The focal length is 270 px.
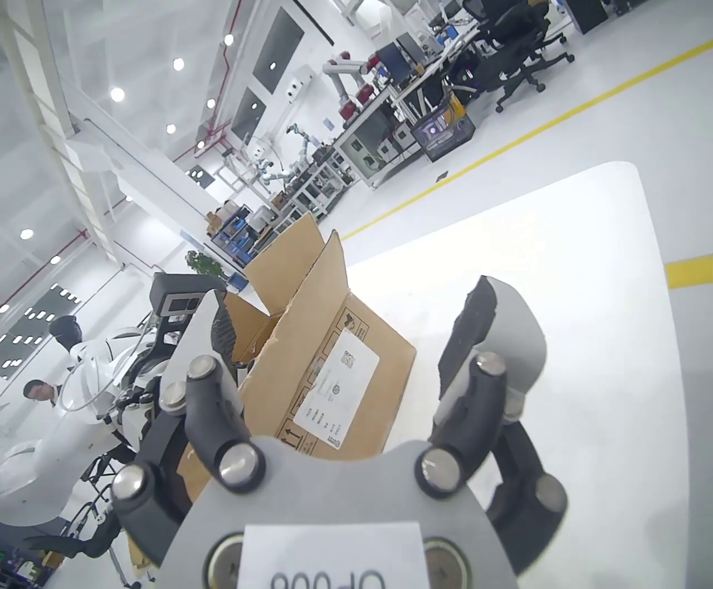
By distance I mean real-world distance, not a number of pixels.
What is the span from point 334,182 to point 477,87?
10.744 ft

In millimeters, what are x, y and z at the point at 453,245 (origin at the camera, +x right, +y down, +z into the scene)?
(213, -82, 531)

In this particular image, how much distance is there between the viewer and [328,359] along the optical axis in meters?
0.337

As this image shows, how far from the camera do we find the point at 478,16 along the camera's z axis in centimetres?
247.8

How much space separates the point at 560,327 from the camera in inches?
11.27

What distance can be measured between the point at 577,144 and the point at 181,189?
7.233 meters

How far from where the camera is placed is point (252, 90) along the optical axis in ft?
23.162

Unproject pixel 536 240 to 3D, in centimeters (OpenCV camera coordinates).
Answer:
(28.2, -7.0, 38.4)

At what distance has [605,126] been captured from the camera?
129.7 centimetres

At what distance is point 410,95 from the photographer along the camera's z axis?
2.907 meters

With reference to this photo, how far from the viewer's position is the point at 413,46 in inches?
117.47

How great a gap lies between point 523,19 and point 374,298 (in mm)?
3013

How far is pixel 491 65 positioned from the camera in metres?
2.315

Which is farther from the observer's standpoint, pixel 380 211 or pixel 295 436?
pixel 380 211

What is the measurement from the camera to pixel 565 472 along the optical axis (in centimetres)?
20.8

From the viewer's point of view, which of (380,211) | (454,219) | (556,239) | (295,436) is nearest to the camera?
(295,436)

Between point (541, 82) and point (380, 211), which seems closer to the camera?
point (541, 82)

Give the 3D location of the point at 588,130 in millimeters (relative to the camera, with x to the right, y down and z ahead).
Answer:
(1374, -886, 1386)

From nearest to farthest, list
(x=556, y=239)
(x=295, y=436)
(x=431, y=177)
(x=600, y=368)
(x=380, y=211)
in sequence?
(x=600, y=368), (x=295, y=436), (x=556, y=239), (x=431, y=177), (x=380, y=211)

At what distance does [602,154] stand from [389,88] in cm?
248.0

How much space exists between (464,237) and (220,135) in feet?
29.784

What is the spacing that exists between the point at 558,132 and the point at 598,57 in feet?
3.211

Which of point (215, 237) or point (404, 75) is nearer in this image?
point (404, 75)
